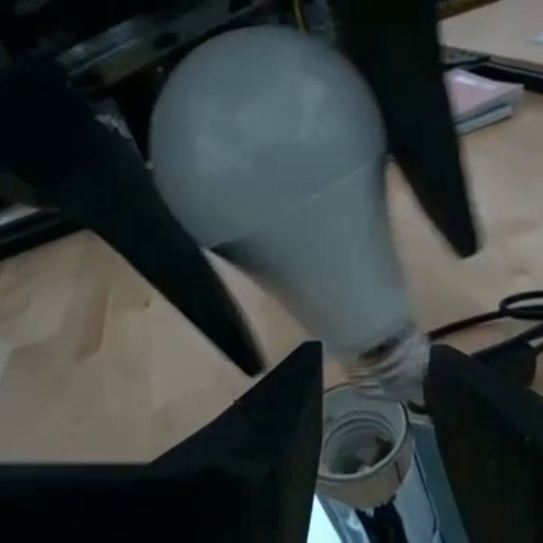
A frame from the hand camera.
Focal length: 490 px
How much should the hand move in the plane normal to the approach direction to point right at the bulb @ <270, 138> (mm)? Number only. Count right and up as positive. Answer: -22, 46
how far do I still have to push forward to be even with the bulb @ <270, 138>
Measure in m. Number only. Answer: 0.008
